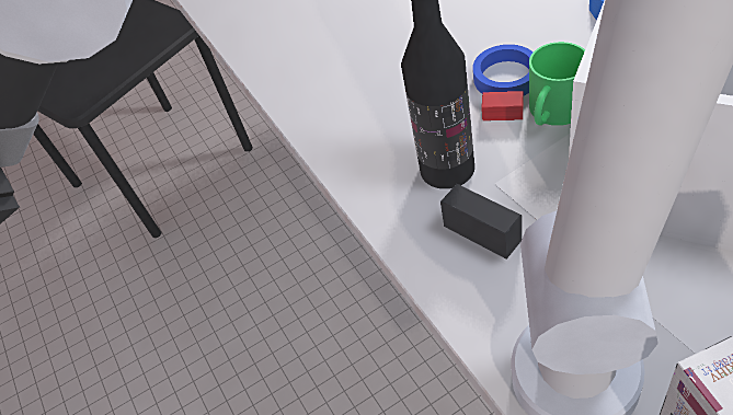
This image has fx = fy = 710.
Query: Between pixel (697,169) and the block @ (502,105), which is further from where the shot was taken?
Result: block @ (502,105)
Query: whats closer to the camera pixel (595,19) or pixel (625,161)
Result: pixel (625,161)
Query: ok so pixel (2,4) and pixel (504,212), which one is further away from the camera in this shot
Result: pixel (504,212)
Query: Depth of pixel (626,90) from the viewer? (Unit: millimetres) A rough figure will do. Number only.
Result: 403
Query: Looking at this photo, what's the depth of pixel (424,159)? (Unit: millimetres) A rough figure will do. Number only.
Result: 925
Query: distance the block @ (502,105) and pixel (595,19)
(Unit: millimetres) A rough figure will do. Number only.
Result: 266
